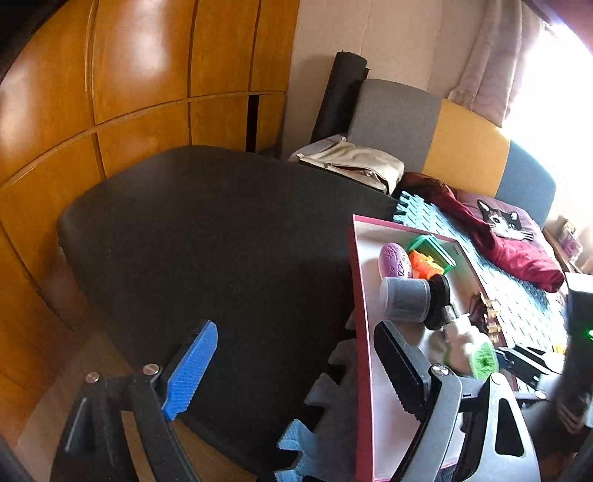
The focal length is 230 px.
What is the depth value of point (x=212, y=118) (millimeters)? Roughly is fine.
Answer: About 784 mm from the camera.
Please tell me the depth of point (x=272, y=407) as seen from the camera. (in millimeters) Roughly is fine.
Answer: Depth: 152 mm.
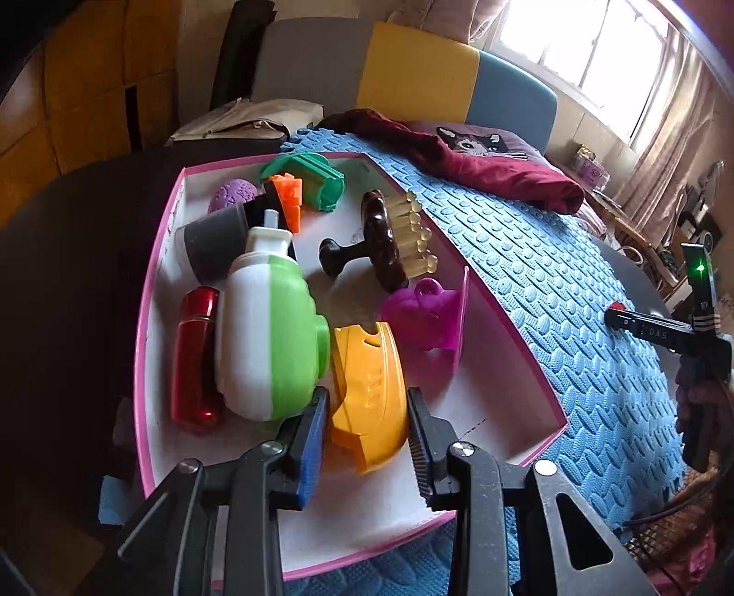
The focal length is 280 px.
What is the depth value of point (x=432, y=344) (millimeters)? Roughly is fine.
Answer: About 137 mm from the camera.
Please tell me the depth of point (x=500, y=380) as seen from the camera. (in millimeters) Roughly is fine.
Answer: Depth: 152 mm.
